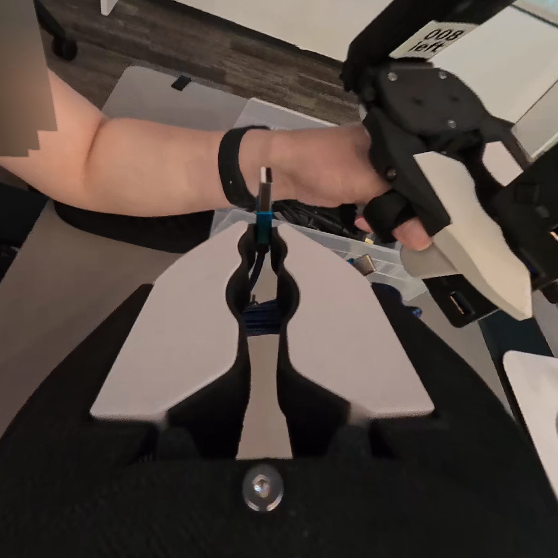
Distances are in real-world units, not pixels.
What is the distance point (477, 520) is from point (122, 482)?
0.164 feet

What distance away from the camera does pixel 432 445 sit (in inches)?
2.48

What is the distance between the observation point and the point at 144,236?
38.3 cm

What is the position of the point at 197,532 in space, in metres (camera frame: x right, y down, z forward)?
(-0.011, 0.033, 0.049)

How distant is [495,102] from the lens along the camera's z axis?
9.435 ft

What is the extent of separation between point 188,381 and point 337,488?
0.110 ft

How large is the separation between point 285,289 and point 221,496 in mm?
57

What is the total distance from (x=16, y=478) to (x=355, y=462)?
54 millimetres

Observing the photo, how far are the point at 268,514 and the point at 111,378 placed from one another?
41 millimetres

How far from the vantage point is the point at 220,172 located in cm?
27.6

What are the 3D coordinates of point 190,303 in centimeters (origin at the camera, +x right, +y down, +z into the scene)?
(-2.3, 0.6, 9.0)

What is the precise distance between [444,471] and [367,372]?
0.020m

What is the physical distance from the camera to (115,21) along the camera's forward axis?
1.936 meters

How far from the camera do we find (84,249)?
366 mm

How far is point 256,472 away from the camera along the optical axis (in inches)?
2.18

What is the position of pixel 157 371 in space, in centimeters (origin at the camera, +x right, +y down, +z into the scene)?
(-2.6, 1.9, 7.3)

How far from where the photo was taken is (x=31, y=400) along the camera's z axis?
67mm

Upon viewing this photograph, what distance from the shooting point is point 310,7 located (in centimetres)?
225.8
